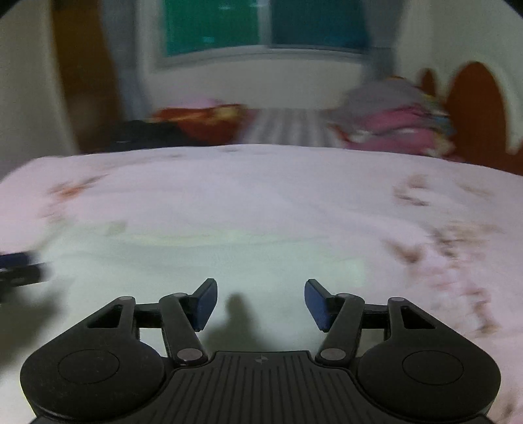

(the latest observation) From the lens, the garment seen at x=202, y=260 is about 22.2 cm away.
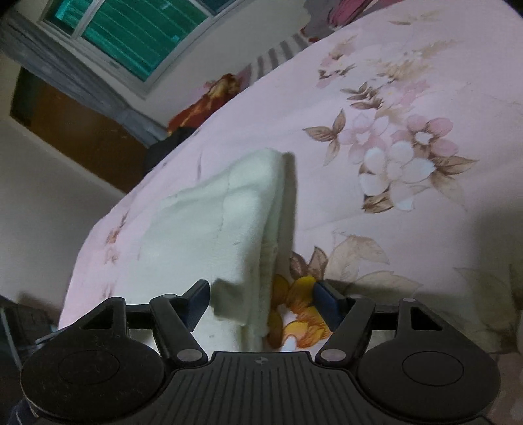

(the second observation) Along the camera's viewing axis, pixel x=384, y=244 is 13.4 cm out.
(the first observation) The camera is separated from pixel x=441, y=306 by 17.1 cm.
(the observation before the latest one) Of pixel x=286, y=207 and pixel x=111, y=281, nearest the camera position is pixel x=111, y=281.
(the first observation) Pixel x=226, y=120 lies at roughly 104.3 cm from the camera.
